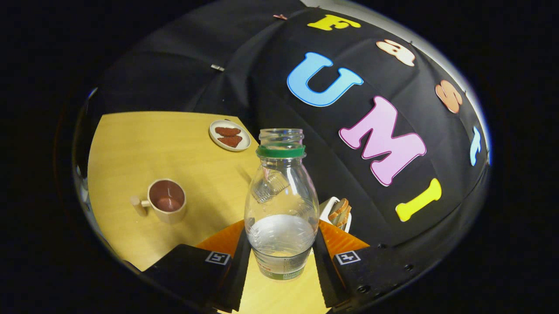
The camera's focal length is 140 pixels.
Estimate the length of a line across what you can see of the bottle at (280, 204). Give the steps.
Real size ≈ 5.5 cm
Endpoints: (245, 204), (318, 204)
Apparent size = 318 - 245 = 73 px
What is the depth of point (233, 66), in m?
0.749
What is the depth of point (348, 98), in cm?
50.7
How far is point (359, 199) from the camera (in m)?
0.568
